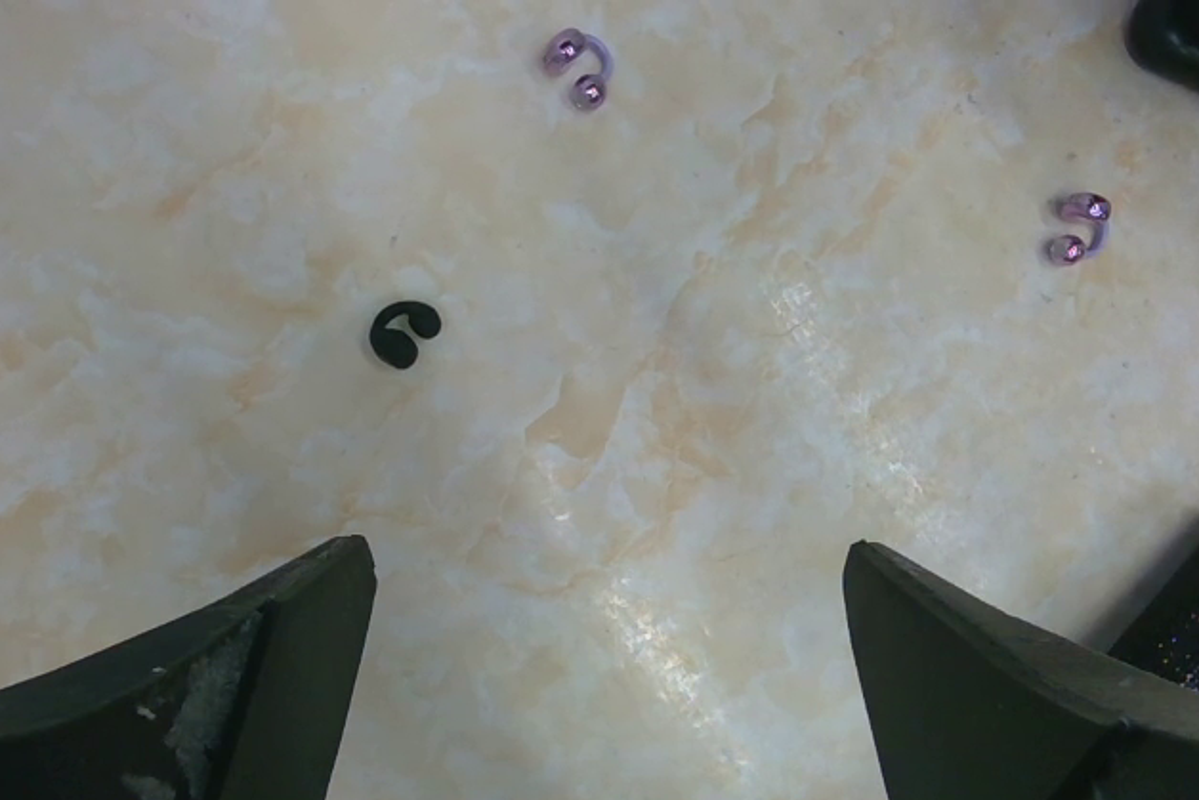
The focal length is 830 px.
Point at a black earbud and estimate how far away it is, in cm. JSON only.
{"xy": [394, 344], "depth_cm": 30.7}
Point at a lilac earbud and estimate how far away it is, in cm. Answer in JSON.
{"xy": [567, 42], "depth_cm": 31.6}
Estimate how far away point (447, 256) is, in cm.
31.5
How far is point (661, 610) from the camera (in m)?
0.33
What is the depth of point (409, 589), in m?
0.31
